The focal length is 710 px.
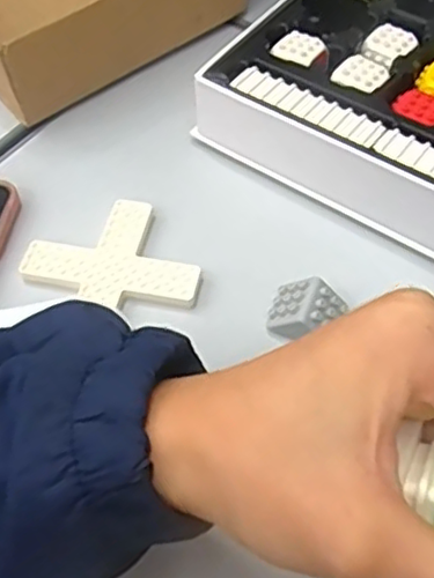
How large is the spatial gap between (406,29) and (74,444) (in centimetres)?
37.2

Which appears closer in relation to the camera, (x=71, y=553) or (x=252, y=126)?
(x=71, y=553)

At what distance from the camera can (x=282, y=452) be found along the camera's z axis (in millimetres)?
189

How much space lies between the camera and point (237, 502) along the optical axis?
0.640 ft

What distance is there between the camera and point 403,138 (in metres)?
0.403

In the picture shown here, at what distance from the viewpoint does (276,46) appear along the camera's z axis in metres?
0.455

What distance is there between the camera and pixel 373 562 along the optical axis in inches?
6.73

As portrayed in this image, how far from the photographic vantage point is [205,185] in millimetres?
462

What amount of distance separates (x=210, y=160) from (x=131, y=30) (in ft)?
0.351

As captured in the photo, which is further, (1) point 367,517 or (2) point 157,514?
(2) point 157,514

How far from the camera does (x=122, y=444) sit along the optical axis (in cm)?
20.8

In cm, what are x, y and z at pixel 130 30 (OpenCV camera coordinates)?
(-6.0, -17.8, 47.3)

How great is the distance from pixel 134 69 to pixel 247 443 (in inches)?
14.89

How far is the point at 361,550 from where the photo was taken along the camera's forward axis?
17.2 centimetres

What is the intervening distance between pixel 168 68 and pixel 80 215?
0.516 feet

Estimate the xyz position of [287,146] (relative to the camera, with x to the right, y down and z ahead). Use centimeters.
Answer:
(4.3, -8.8, 43.1)

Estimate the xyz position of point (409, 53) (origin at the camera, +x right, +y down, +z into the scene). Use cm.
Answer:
(12.6, -15.4, 45.4)

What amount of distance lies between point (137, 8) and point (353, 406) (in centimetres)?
36.6

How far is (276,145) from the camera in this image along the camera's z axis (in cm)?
43.4

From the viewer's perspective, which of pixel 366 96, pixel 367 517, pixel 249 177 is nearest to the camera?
pixel 367 517

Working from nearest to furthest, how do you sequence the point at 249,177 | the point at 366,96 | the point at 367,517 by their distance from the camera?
the point at 367,517, the point at 366,96, the point at 249,177

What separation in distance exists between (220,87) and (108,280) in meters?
0.138

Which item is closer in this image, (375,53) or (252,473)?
(252,473)
